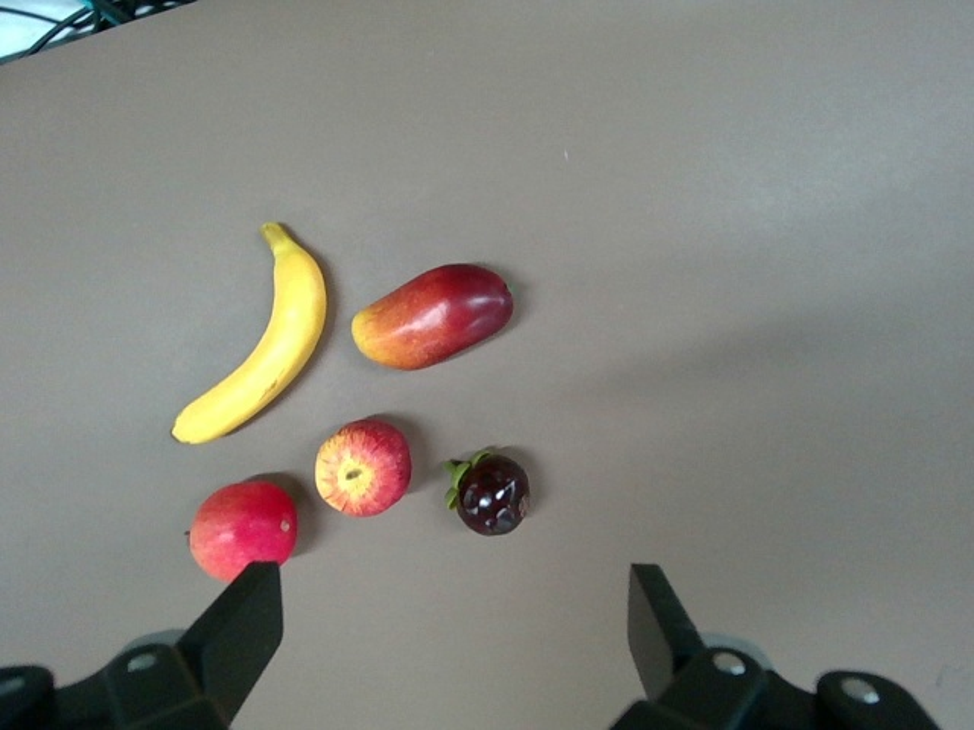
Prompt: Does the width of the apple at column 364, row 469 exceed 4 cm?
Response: Yes.

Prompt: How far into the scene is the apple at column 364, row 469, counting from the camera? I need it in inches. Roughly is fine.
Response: ~17 in.

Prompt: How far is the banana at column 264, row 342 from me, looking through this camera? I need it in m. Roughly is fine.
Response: ~0.45 m.

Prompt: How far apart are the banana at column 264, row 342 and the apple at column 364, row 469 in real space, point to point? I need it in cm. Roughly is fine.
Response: ~13 cm.

